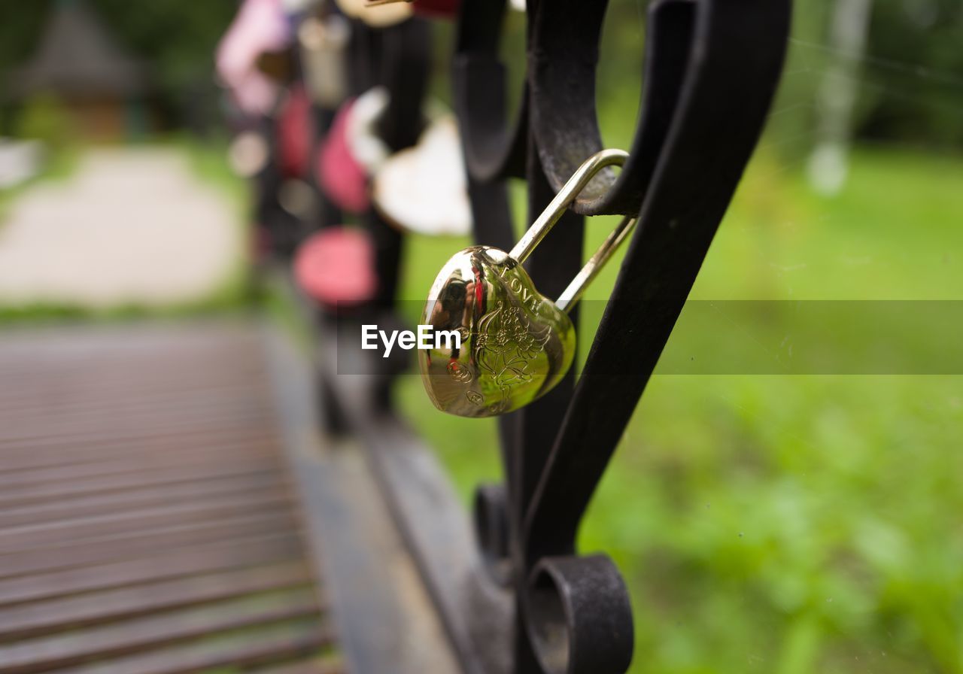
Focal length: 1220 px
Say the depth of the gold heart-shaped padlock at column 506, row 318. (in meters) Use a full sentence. The camera sees the gold heart-shaped padlock at column 506, row 318 at a depth of 0.321 m.
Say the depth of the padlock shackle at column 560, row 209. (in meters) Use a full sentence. The camera sees the padlock shackle at column 560, row 209 at a depth of 0.328 m.
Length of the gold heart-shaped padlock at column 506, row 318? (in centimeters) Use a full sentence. The physical length of the gold heart-shaped padlock at column 506, row 318 comes to roughly 8.3 cm.
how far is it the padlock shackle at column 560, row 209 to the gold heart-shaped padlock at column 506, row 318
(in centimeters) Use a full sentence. The vector from the padlock shackle at column 560, row 209 to the gold heart-shaped padlock at column 506, row 318 has a length of 3.4 cm.
